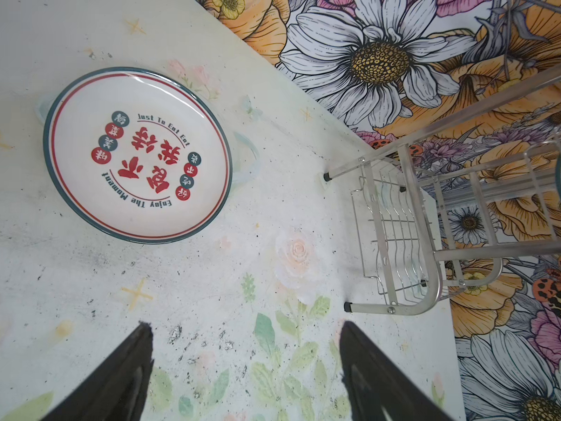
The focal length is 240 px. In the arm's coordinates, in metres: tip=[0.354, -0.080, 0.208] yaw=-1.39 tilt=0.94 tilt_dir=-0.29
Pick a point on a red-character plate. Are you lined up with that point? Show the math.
Red-character plate: at (131, 132)
Where the gripper would land if lowered straight down: (146, 310)
Error right in the picture ~ -0.043 m
Error up in the picture ~ 0.186 m
Picture right, in the arm's axes = (cos(yaw), sin(yaw)) = (cos(-1.39), sin(-1.39)) = (0.180, -0.984)
Picture up, in the arm's axes = (-sin(yaw), cos(yaw)) = (0.984, 0.180)
Move = error right * picture right + error up * picture up = -0.043 * (0.180, -0.984) + 0.186 * (0.984, 0.180) = (0.175, 0.076) m
Goal = tip + move = (0.354, -0.080) + (0.175, 0.076) = (0.529, -0.004) m
Distance to move = sqrt(0.175**2 + 0.076**2) = 0.191 m
Lined up (within 0.02 m)? 0.191 >= 0.02, so no
